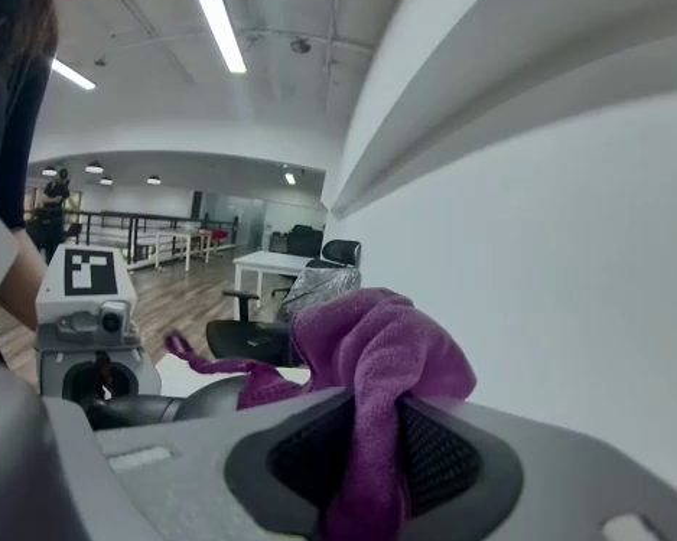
Q1. Is the surface at <260, 153> less than 1 metre from the camera?
A1. No.

Q2. Find the depth of the surface at <520, 111>. (Unit: m)
A2. 0.21 metres or so.

Q3. What depth does the camera see the surface at <228, 133> at in m?
A3. I'd say 2.71 metres.

Q4. Depth to the surface at <453, 322>, please. (Unit: m)
A4. 0.33 metres.

